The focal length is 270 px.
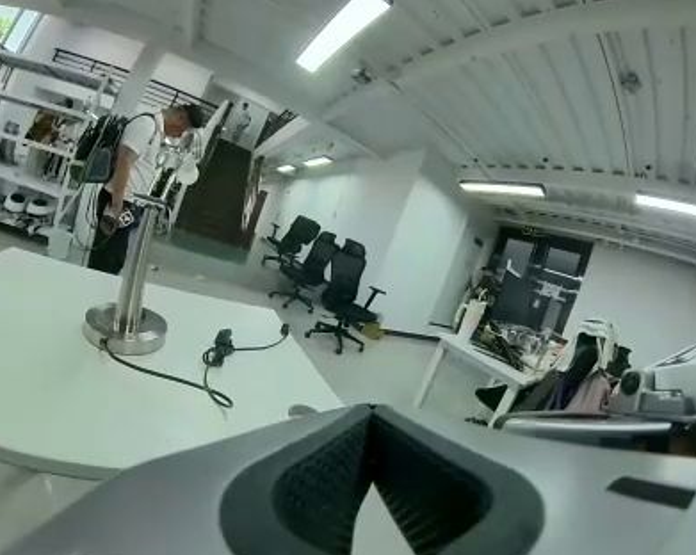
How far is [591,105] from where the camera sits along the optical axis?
57.56 inches

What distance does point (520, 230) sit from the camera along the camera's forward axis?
176.93 inches

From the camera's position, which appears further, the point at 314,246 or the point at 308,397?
the point at 314,246

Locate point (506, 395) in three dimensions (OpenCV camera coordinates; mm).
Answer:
(789, 600, 1151)

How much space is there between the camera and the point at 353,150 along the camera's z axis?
4.64 m

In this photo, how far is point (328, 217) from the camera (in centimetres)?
498.2

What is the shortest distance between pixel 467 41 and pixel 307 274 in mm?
3121

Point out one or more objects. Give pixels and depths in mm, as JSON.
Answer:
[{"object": "inline switch", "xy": [218, 347], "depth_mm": 482}]

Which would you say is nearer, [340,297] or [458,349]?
[458,349]

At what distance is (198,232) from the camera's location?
192.22 inches

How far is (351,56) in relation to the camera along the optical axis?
7.288 ft

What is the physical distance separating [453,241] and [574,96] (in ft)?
9.41

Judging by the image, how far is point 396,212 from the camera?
370.5cm

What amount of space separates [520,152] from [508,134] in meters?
0.35

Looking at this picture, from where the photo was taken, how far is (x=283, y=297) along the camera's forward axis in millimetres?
3802

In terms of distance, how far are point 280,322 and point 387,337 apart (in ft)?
10.83

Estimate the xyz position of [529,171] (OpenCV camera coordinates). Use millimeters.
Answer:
(2298, -1365, 2858)

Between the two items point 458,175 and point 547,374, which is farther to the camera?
point 458,175
